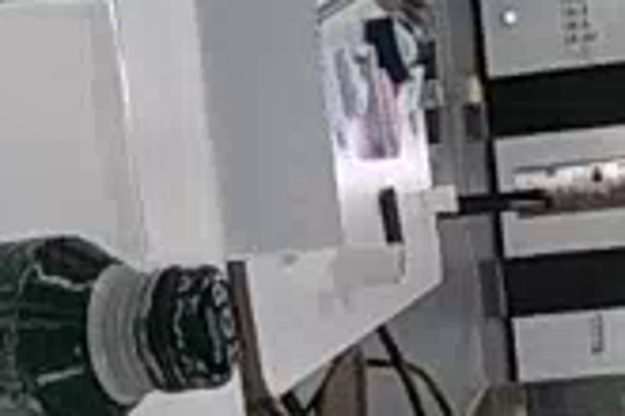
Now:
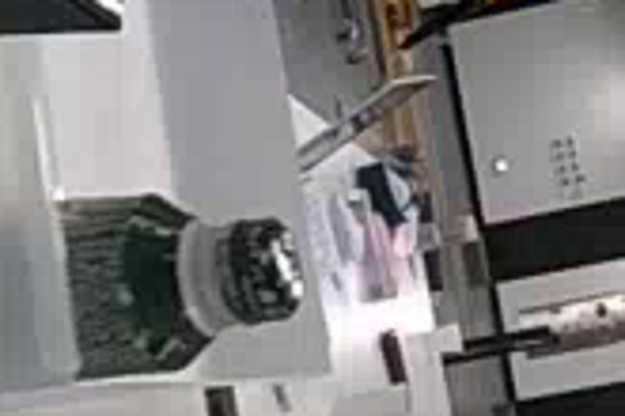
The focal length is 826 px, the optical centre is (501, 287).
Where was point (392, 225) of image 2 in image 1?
[396, 81]
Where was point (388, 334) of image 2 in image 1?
[386, 191]
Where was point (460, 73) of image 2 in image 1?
out of view
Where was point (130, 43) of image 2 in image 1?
out of view
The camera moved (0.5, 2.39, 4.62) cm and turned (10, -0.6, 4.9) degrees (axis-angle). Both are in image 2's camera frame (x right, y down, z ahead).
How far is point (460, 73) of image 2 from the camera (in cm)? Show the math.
In image 1: out of view, so can't triangulate
Estimated depth ≈ 1058.8 cm
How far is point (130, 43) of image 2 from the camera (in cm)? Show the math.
In image 1: out of view, so can't triangulate
Estimated depth ≈ 51.5 cm
